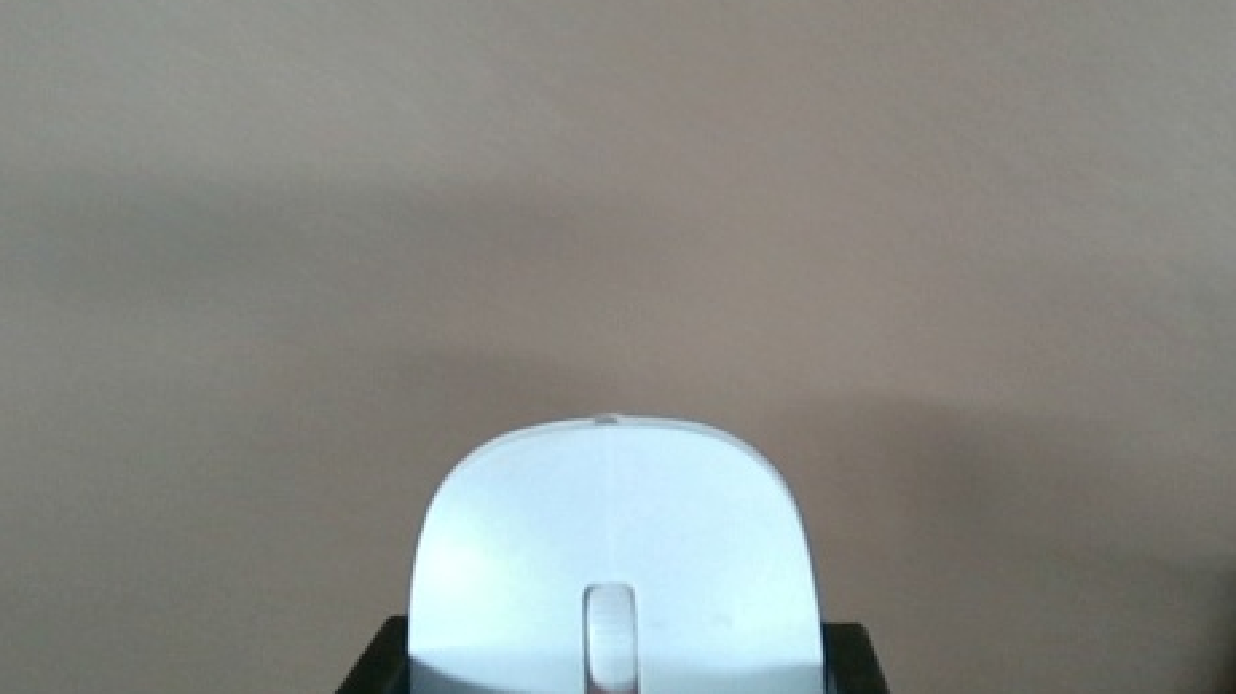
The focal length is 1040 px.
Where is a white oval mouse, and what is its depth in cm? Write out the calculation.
Location: (618, 644)
Edges: (414, 685), (822, 679)
Span in pixels = √((822 − 414)² + (685 − 679)²) = 408 px
Actual span ≈ 5.3 cm
Depth = focal length × actual span ÷ span in pixels = 1040 × 5.3 ÷ 408 = 13.5 cm
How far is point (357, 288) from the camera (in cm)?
24.9
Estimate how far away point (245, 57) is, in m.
0.25
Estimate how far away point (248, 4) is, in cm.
24.5
